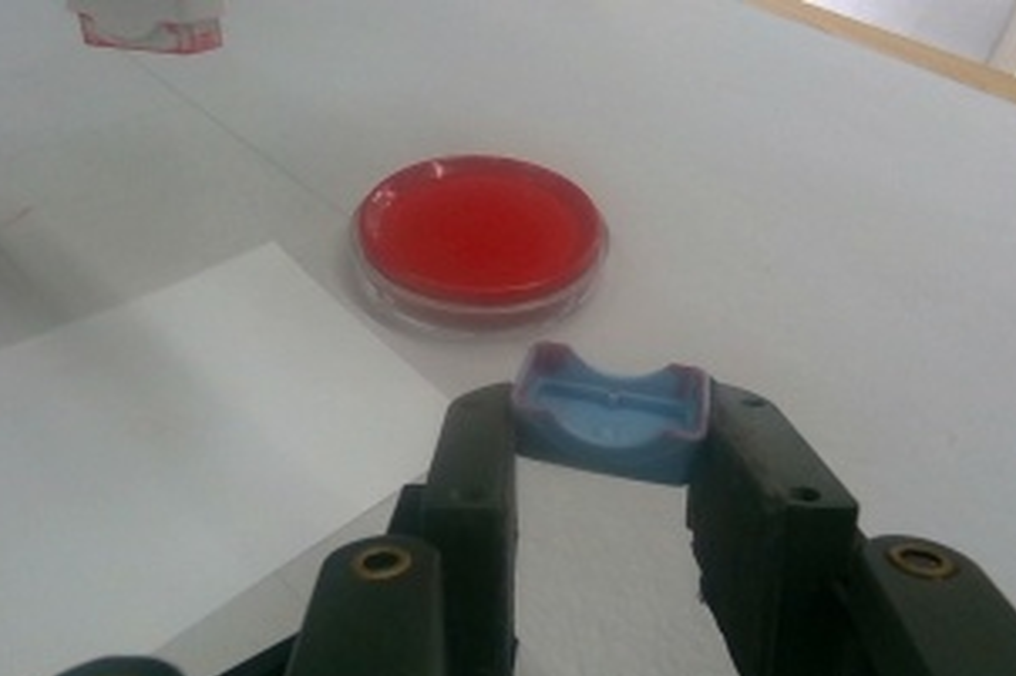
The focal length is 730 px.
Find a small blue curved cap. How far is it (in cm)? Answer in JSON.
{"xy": [607, 425], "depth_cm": 8.1}
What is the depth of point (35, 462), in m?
0.172
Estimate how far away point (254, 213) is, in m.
0.246
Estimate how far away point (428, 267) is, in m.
0.212
